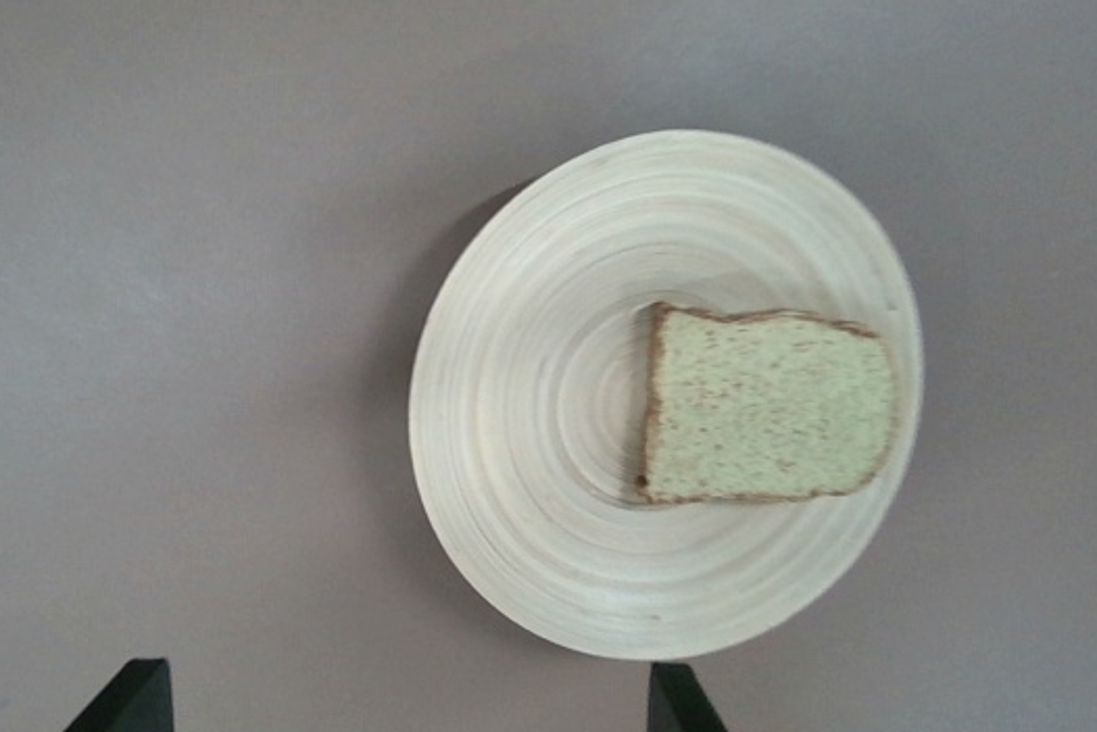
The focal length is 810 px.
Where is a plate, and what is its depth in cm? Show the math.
Position in the image: (518, 397)
Edges: (411, 395), (920, 395)
Size in the image = 920 - 411 = 509 px
Actual size ~ 30.0 cm
Depth = focal length * actual size / size in the image = 810 * 30.0 / 509 = 47.7 cm
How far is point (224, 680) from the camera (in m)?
0.48
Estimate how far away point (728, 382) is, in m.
0.47
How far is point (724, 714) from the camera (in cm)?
55.0
